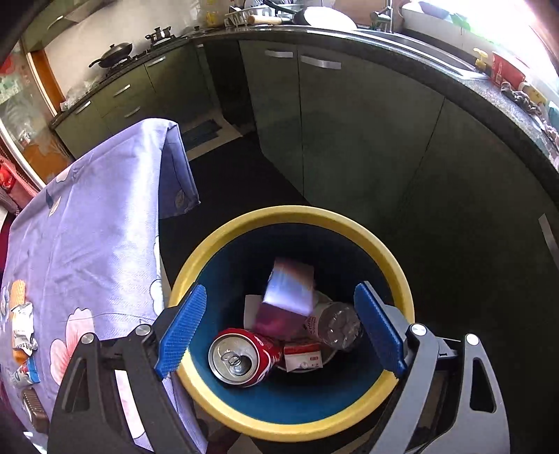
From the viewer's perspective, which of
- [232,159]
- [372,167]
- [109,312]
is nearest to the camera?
[109,312]

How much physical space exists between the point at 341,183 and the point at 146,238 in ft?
1.794

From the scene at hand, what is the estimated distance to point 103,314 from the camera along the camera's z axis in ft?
0.451

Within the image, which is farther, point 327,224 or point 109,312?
point 327,224

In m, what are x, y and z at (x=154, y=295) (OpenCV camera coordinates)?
(-0.133, 0.071, 0.198)

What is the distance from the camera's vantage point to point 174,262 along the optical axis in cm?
91.4

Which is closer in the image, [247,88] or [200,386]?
[200,386]

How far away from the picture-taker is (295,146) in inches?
29.71

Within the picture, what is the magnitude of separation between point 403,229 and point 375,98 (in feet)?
1.016

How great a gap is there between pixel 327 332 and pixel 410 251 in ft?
1.233

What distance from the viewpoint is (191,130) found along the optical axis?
1511 mm

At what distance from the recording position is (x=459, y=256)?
31.5 centimetres

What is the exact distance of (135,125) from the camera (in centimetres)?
26.6

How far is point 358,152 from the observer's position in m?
0.468

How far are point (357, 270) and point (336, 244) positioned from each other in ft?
0.118

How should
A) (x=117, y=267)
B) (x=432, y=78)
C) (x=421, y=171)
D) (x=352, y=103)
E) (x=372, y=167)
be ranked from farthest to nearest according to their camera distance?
(x=372, y=167), (x=352, y=103), (x=421, y=171), (x=432, y=78), (x=117, y=267)

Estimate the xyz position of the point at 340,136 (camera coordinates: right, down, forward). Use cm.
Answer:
(15.9, -24.0, 49.5)

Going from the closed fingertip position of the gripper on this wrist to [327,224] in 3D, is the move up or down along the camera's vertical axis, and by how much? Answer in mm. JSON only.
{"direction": "up", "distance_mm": 43}

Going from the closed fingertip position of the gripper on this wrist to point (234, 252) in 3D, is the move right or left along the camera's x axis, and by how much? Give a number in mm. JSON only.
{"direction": "left", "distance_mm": 51}

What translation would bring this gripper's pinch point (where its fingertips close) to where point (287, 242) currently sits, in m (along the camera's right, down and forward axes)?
(0.010, -0.023, 0.122)

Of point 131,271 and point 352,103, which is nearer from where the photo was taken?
point 131,271

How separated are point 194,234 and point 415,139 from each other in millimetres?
953

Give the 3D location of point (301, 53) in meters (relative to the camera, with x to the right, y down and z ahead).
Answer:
(0.060, -0.442, 0.403)

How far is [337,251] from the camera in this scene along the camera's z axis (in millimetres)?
225

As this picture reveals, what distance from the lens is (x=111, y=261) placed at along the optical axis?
6.61 inches

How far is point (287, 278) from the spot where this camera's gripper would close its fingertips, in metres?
0.119

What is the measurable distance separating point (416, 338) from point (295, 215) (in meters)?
0.177
